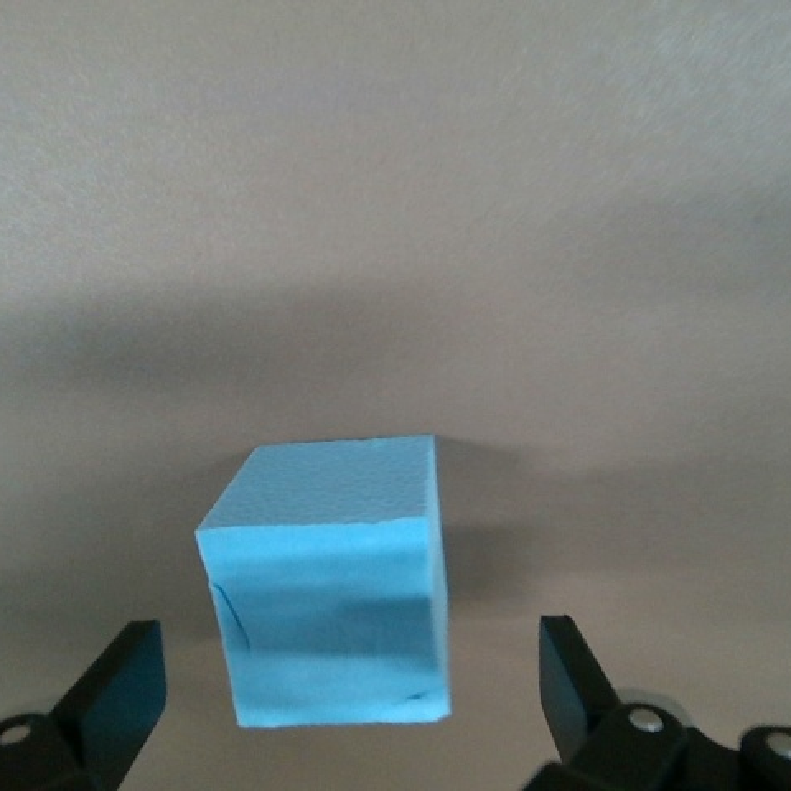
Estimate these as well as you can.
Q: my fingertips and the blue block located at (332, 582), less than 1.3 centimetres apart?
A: No
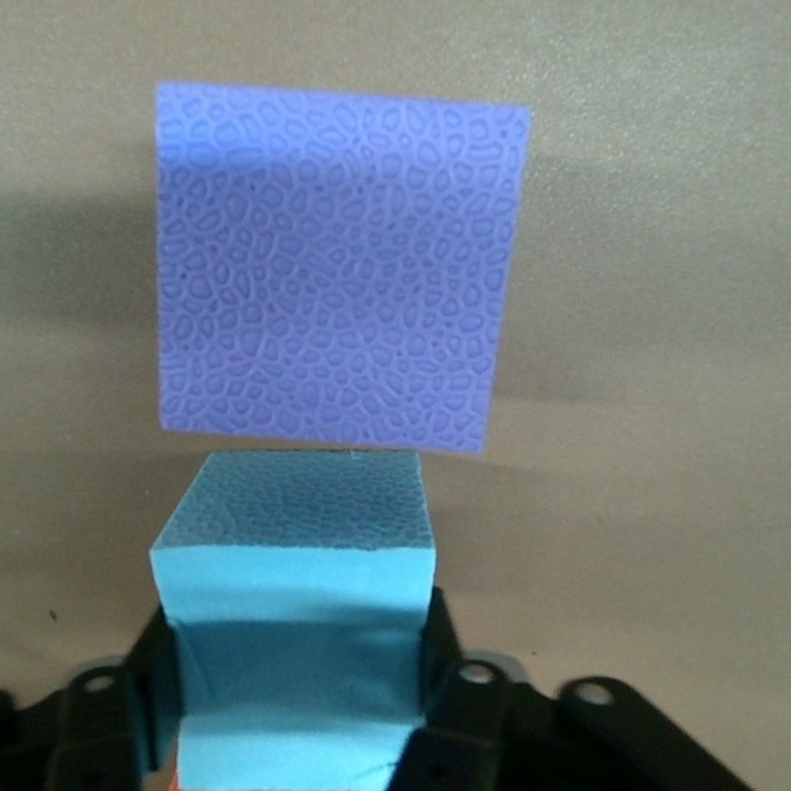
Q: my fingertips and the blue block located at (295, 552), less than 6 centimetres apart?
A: Yes
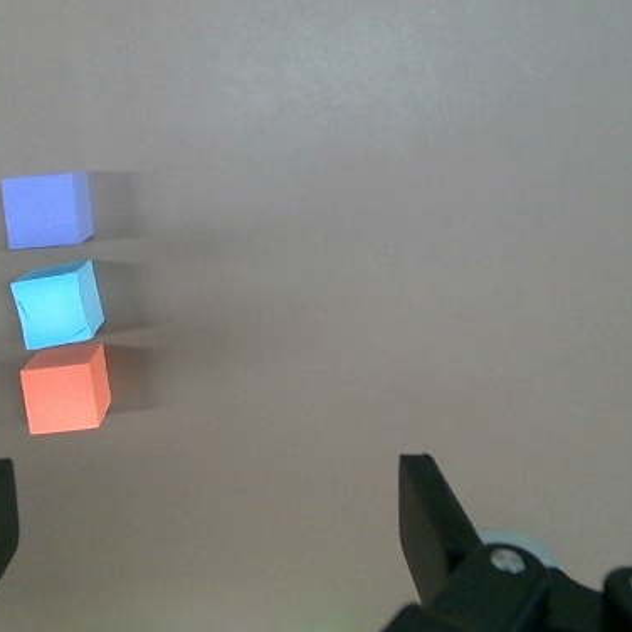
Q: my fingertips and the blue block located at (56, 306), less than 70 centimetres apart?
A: Yes
